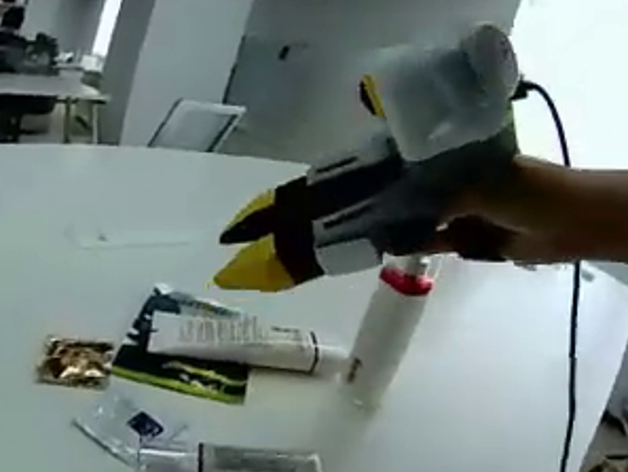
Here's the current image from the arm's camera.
Q1. Distance from camera to the point at column 607, row 140 minus distance to the point at column 379, row 180: what is it, in m?
A1. 1.82 m

Q2. Estimate the true distance between the point at column 464, row 66 and the point at column 607, row 140. Report lengths in m.
A2. 2.51 m

Q3. How far away from the viewer does the point at column 464, row 66 sit, in m?
A3. 0.18 m

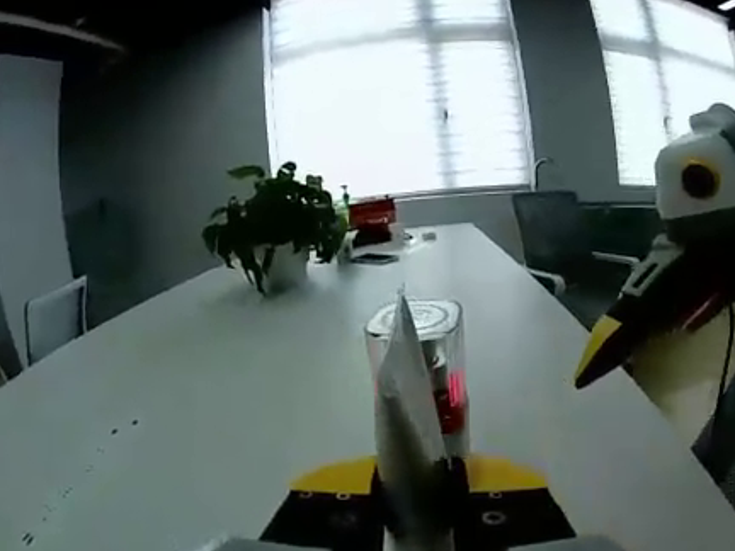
Q4. Estimate the true distance between the point at column 400, row 208 and the point at column 324, row 67. Report lengths in m.
A4. 1.19 m

Q5. How far away from the viewer does the point at column 546, row 164 sit, in m?
A5. 2.13 m

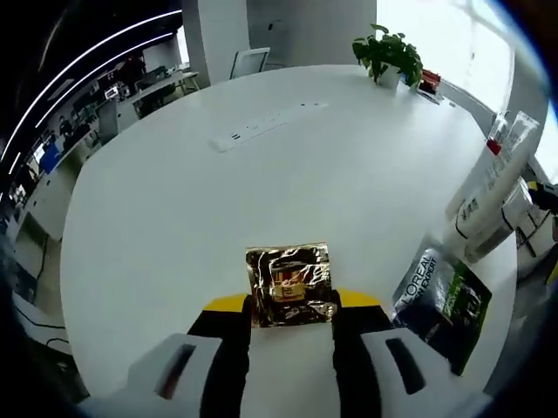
Q6. Estimate the true distance between the point at column 151, row 256 and the point at column 135, row 293. Report lengths in m.
A6. 0.05 m

Q7. How far away from the viewer does the point at column 135, row 293 sit, in m?
A7. 0.14 m

